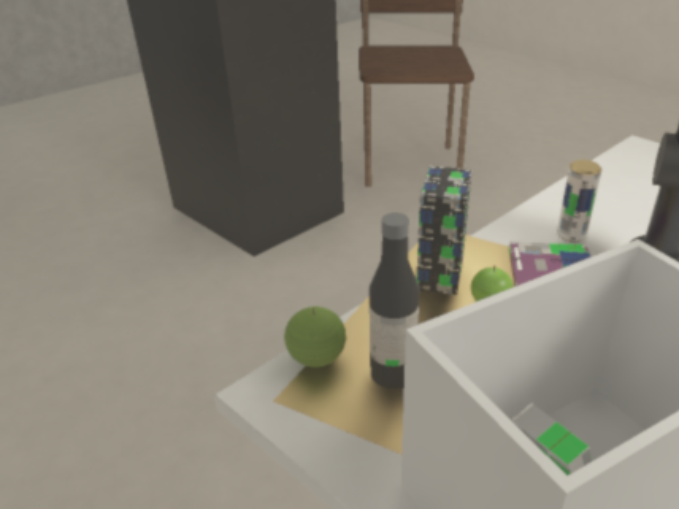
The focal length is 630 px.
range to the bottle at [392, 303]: 28.1 inches.
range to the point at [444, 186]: 35.3 inches.
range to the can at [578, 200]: 40.2 inches.
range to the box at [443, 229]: 35.2 inches.
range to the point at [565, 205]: 41.1 inches.
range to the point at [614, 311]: 27.2 inches.
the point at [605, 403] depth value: 29.3 inches.
